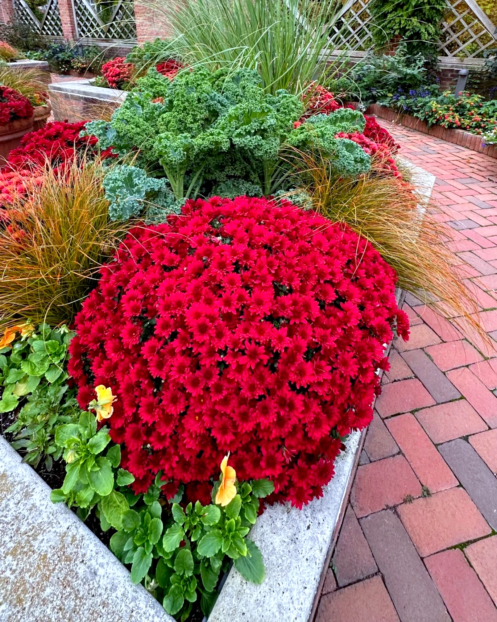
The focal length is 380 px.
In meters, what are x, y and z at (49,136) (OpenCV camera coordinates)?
(-1.34, -1.18, 2.53)

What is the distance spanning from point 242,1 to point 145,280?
304cm

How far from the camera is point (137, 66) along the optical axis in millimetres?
3836

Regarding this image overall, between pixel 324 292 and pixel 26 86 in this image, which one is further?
pixel 26 86

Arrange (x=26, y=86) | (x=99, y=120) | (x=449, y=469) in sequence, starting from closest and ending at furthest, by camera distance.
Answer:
(x=449, y=469) → (x=99, y=120) → (x=26, y=86)

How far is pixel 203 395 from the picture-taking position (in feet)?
3.34

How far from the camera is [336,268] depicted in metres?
1.29

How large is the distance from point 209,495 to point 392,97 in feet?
22.2

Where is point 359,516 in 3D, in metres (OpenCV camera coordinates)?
(0.39, 0.73, 1.33)

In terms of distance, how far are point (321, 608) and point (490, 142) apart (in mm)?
5022

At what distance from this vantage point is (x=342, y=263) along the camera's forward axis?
1328 millimetres

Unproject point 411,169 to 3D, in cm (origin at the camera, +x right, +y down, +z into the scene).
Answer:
(129, -112, 297)

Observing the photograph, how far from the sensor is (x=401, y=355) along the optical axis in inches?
76.7

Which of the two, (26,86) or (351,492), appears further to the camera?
(26,86)

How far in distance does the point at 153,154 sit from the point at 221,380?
4.14 ft

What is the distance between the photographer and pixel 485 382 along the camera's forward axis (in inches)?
71.3

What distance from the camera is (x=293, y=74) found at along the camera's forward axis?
2912mm

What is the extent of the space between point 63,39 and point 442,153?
1204cm

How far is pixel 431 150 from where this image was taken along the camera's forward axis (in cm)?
477

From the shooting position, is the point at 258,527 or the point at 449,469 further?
the point at 449,469

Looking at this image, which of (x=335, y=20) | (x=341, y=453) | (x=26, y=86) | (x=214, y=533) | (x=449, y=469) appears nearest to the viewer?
(x=214, y=533)

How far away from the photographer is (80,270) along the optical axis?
5.09ft

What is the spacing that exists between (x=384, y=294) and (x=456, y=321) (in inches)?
39.1
